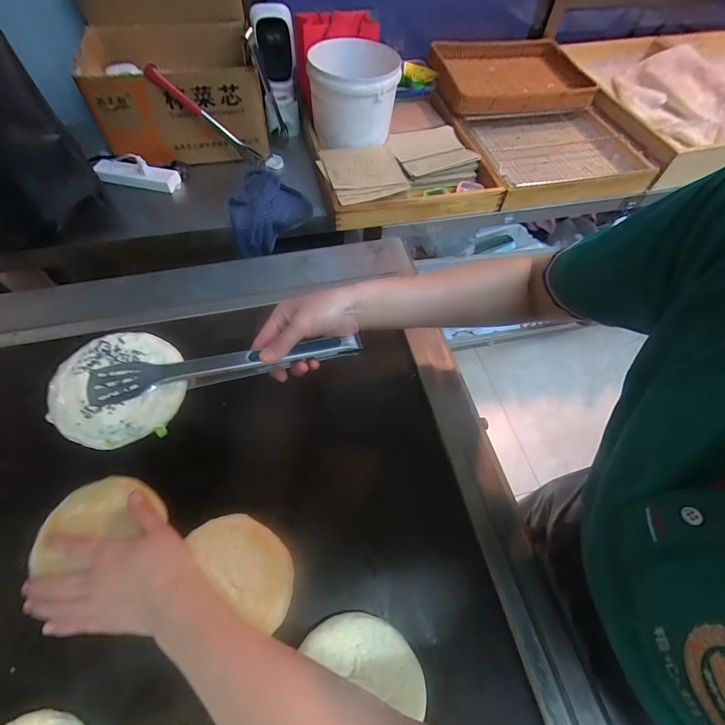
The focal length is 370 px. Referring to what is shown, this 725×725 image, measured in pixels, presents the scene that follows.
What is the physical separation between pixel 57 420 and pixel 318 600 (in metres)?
0.309

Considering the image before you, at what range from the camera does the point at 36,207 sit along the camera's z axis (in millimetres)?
771

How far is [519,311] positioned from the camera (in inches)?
17.12

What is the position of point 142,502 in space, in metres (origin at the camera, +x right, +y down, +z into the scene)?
(-0.225, 0.143, 0.383)

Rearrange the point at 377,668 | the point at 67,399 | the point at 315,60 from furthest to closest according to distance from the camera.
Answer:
the point at 315,60, the point at 67,399, the point at 377,668

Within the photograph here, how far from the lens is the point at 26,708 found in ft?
1.074

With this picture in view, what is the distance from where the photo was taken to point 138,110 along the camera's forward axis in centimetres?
89.0

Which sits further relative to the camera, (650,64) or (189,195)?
(650,64)

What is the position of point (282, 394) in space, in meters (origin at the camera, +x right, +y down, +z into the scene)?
(-0.103, 0.041, 0.478)

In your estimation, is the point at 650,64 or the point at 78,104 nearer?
the point at 78,104

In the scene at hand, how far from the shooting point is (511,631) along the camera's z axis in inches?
14.38

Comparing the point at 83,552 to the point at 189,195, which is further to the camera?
the point at 189,195

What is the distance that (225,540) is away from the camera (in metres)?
0.382

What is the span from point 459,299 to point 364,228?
519mm

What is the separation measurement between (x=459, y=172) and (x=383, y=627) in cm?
94.4

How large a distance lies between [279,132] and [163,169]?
0.333 m

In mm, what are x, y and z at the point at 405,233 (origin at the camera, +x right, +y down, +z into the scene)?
(103, -312, 906)

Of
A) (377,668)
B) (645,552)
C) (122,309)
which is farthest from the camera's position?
(122,309)

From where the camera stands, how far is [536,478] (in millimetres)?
1372

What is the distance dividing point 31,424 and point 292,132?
0.996m

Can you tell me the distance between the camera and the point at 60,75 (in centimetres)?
99.8

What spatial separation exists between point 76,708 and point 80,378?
0.294 m

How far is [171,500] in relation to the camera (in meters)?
0.415
